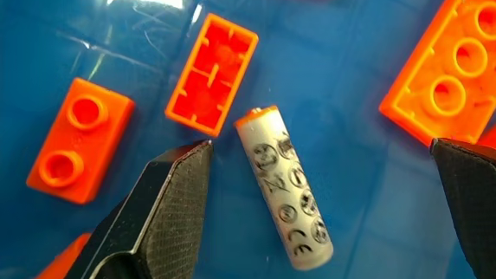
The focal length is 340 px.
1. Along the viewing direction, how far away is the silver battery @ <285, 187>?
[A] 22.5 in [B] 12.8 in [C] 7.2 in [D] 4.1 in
D
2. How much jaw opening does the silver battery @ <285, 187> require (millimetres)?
14 mm
